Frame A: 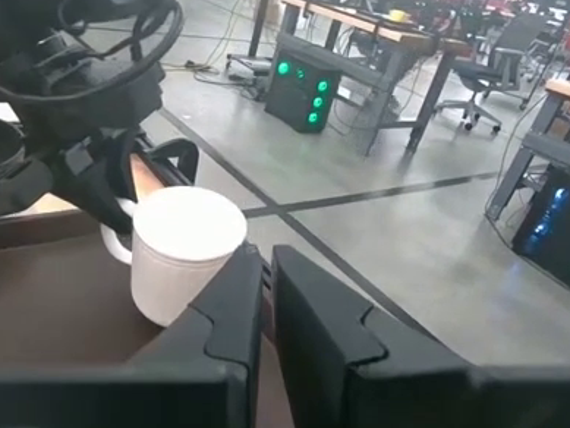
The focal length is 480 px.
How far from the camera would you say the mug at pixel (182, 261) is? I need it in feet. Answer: 1.1
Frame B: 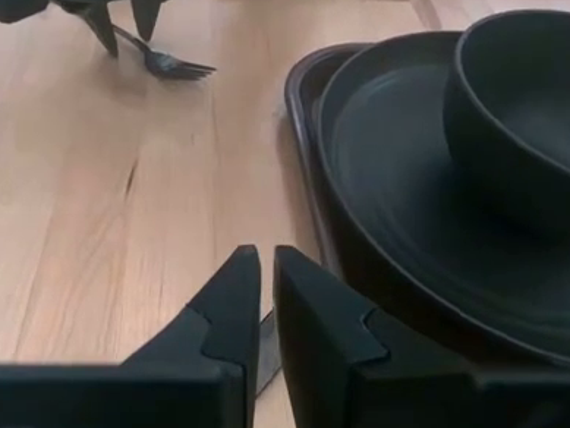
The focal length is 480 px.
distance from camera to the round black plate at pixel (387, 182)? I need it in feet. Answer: 1.0
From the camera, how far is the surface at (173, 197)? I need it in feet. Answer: 0.9
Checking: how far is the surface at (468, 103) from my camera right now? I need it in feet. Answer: 0.8
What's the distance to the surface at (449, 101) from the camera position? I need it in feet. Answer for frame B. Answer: 0.9
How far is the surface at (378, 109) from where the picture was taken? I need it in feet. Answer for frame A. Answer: 10.3
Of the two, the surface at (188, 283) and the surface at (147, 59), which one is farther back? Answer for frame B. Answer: surface at (147, 59)
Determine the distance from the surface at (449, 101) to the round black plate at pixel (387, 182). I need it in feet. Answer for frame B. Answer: 0.2
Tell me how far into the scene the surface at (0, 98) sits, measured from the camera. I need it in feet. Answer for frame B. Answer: 1.0
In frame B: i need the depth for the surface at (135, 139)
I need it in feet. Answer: 1.0
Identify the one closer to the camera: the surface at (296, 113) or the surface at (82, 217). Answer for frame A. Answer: surface at (82, 217)
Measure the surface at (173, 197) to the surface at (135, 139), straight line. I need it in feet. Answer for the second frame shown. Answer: 0.2
